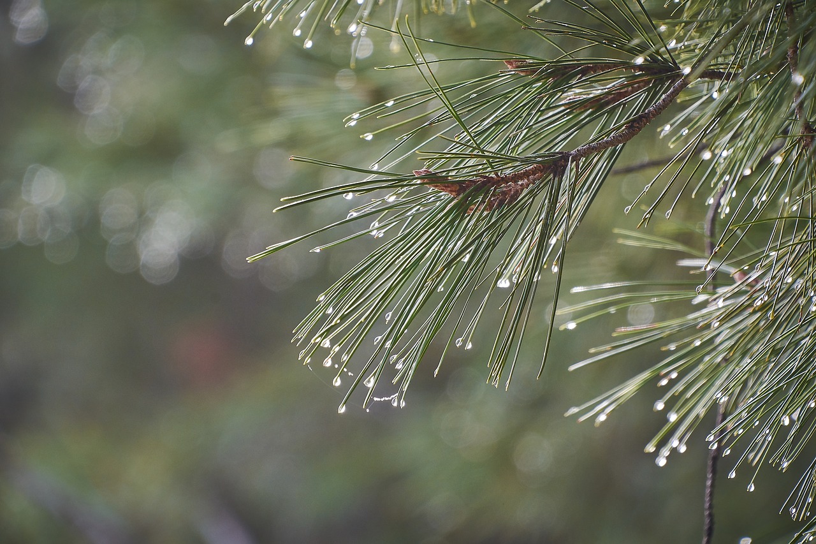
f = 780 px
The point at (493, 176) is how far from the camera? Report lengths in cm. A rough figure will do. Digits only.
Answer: 30
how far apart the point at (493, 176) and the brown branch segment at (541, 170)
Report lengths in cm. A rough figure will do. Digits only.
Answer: 2
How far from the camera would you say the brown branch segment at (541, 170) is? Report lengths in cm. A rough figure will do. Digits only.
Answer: 30
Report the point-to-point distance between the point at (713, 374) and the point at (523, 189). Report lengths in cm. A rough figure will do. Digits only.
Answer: 12
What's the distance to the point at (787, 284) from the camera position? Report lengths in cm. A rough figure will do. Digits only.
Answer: 31
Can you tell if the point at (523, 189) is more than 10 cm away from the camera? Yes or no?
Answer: yes
